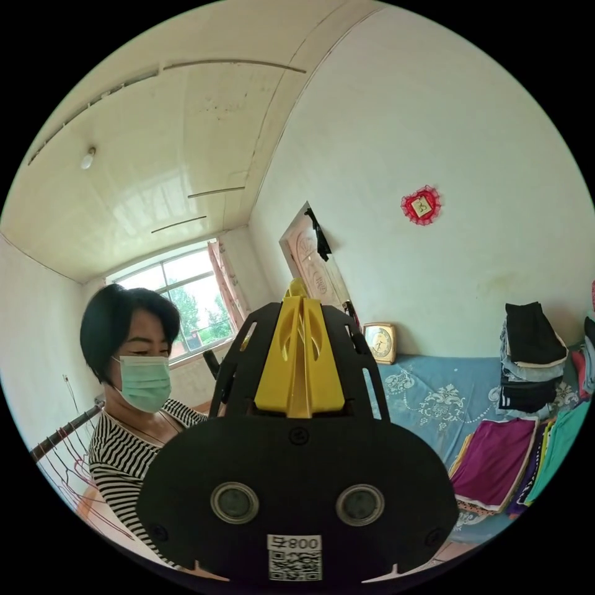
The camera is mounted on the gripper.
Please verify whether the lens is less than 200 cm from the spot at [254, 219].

No.

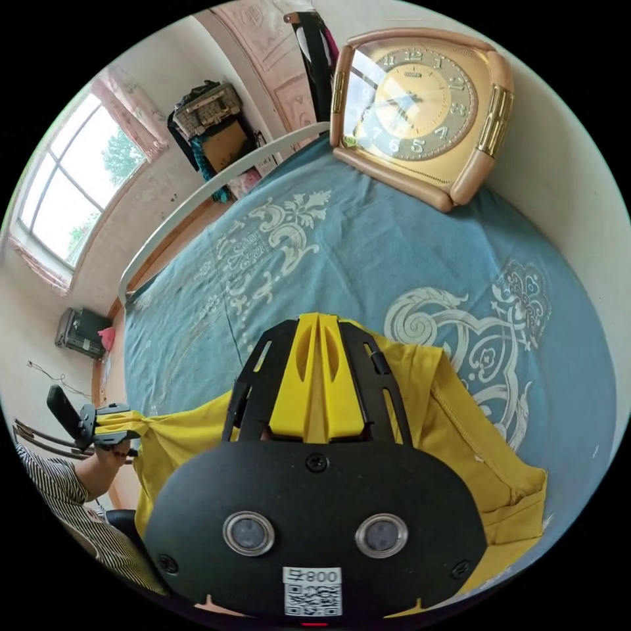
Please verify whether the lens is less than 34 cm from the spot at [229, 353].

Yes.

